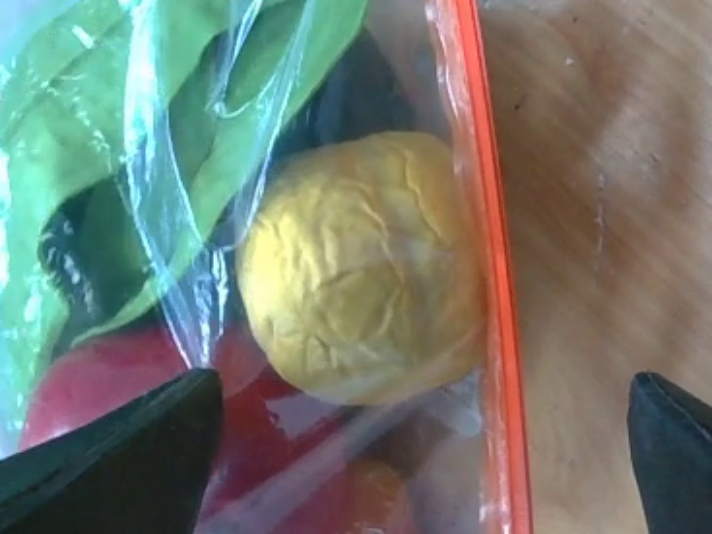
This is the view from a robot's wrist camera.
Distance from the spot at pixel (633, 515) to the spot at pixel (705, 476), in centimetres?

It comes to 8.9 cm.

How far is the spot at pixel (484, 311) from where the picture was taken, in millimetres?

Approximately 152 mm.

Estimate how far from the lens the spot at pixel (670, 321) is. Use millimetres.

Maybe 170 mm.

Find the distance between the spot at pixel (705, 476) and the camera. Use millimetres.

I'd estimate 100 mm.

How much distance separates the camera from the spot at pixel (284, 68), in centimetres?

About 15.1 cm.

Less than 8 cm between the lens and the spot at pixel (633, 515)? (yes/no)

No.

